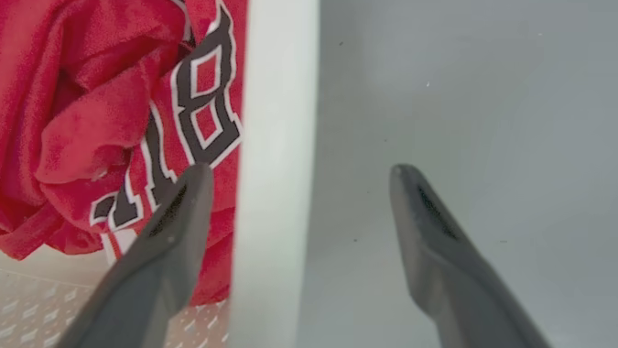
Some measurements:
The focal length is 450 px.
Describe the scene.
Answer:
A crumpled red cloth with black and white lettering lies in a pale container with a perforated side. A whitish rim runs down the middle of the view, with a plain grey surface to its right. Two dark, blurry gripper fingers reach in from the bottom.
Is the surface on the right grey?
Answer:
Yes, it's grey.
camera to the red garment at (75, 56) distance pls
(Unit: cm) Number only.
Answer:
17.1
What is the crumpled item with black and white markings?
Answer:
It's a piece of red fabric, probably a garment.
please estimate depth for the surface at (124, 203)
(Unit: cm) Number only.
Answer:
18.5
